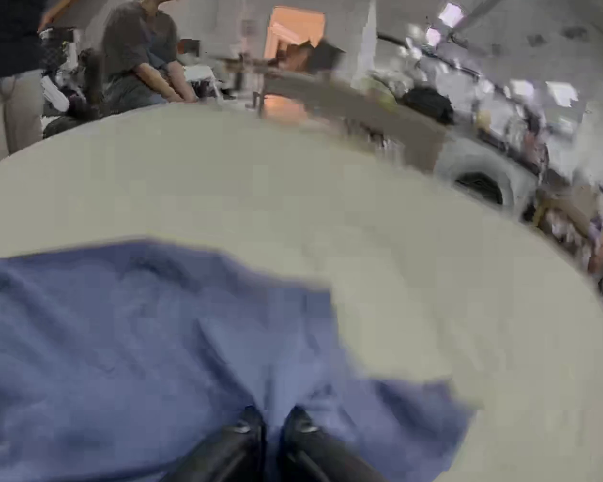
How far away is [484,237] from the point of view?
599mm

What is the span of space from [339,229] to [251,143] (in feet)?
1.145

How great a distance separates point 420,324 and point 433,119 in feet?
3.914

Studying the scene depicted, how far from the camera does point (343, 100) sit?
3.420 feet

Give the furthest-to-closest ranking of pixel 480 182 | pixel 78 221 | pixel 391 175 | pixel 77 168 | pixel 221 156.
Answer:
pixel 480 182, pixel 391 175, pixel 221 156, pixel 77 168, pixel 78 221

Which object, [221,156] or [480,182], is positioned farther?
[480,182]

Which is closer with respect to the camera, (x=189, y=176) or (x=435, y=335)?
(x=435, y=335)

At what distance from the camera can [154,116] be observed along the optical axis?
66.0 cm

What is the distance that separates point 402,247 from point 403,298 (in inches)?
4.53

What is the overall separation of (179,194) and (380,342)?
0.907 ft

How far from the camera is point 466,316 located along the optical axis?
0.813 feet

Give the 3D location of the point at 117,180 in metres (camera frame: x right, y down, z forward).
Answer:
(-0.241, -0.091, 0.306)

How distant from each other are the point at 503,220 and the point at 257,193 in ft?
3.512

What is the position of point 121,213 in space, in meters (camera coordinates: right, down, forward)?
(-0.190, -0.037, 0.251)

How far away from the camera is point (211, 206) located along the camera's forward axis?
1.002ft

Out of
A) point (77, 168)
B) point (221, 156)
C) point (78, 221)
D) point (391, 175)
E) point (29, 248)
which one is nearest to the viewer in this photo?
point (29, 248)

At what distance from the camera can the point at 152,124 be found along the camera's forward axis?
1.900 ft

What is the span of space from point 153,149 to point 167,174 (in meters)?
0.129

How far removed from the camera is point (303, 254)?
0.281 metres

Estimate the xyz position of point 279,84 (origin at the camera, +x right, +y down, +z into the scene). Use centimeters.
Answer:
(-7.7, -70.5, 111.2)

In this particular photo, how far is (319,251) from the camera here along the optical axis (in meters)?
0.294

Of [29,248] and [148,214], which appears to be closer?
[29,248]

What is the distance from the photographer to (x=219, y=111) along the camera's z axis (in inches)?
35.73
